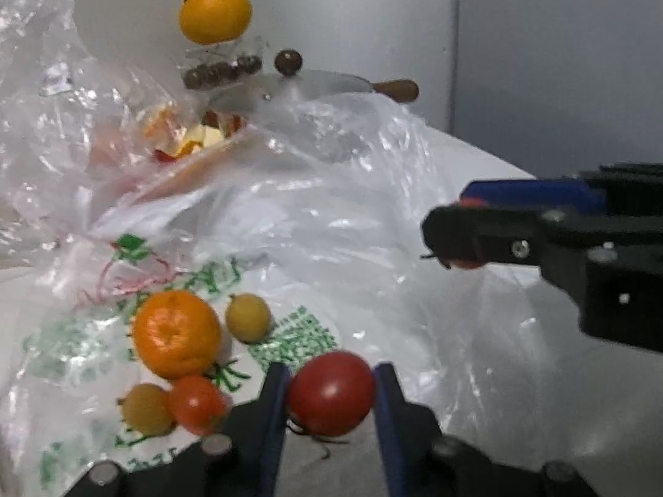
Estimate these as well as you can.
Is the tomato seen at (x=331, y=393) wider than a width of 60 millimeters? Answer: nope
Quick one: is the printed bag seen at (x=294, y=339) closer to the lens than the tomato seen at (x=331, y=393), or farther? Answer: farther
